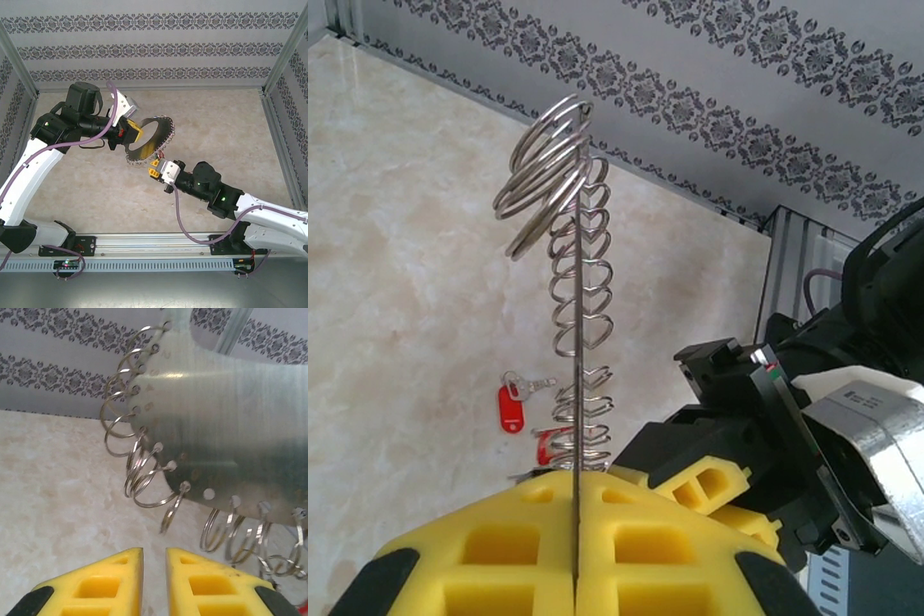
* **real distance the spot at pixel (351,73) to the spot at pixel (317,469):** 0.55 metres
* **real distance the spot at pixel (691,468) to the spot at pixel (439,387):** 0.34 metres
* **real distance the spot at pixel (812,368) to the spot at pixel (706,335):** 0.37 metres
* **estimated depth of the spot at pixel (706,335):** 0.60 metres
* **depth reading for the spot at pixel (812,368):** 0.23 metres
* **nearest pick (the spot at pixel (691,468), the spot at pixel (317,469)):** the spot at pixel (691,468)
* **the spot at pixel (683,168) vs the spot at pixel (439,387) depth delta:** 0.32 metres
